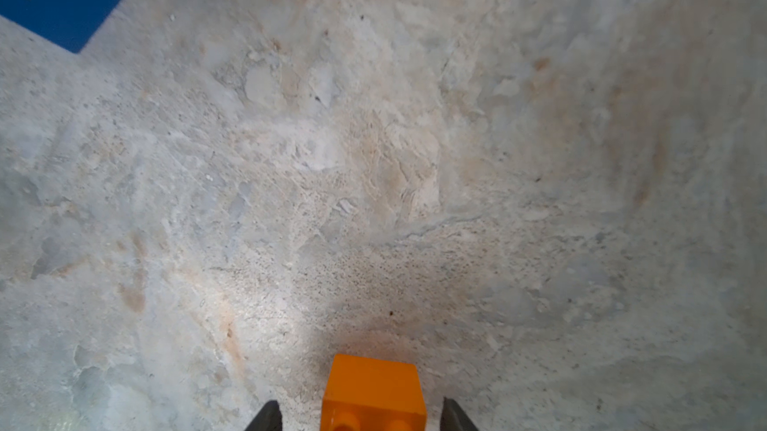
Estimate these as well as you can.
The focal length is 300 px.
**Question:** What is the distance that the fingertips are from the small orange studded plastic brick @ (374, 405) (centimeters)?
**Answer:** 0.8 cm

